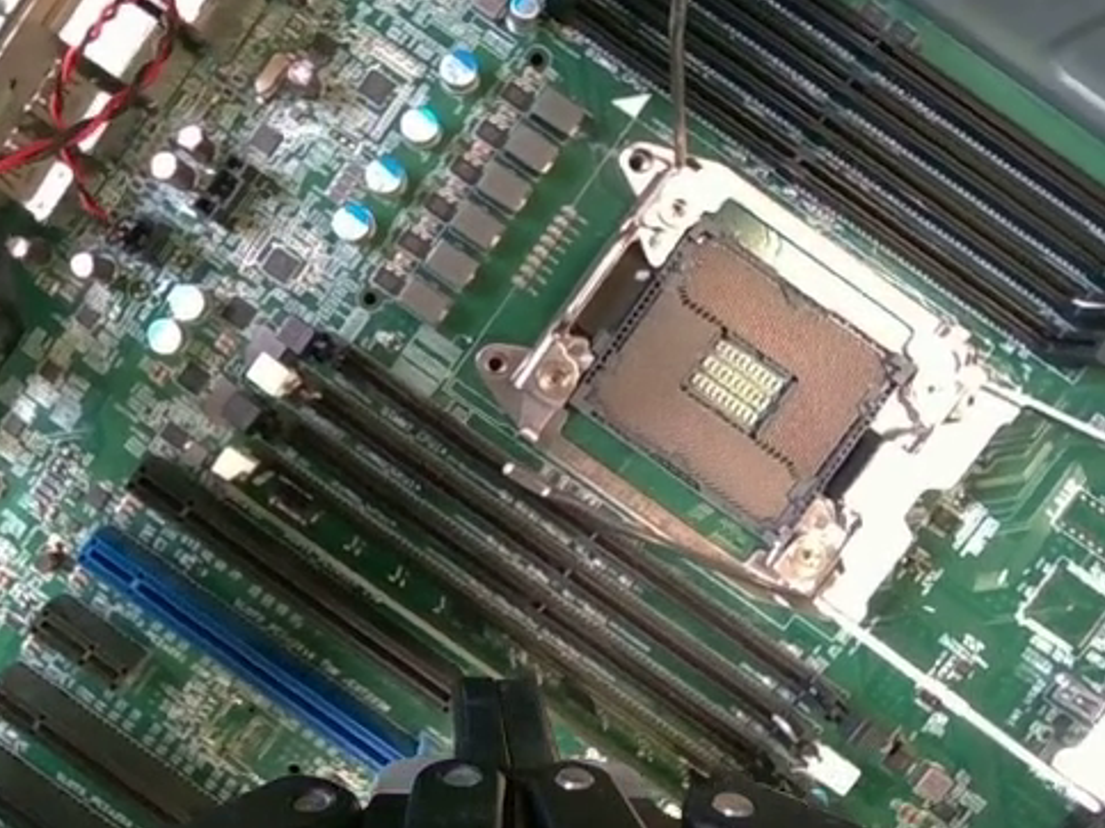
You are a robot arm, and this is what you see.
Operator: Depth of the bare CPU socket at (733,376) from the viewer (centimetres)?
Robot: 20.6 cm
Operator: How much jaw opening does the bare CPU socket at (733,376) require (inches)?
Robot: 2.3 in
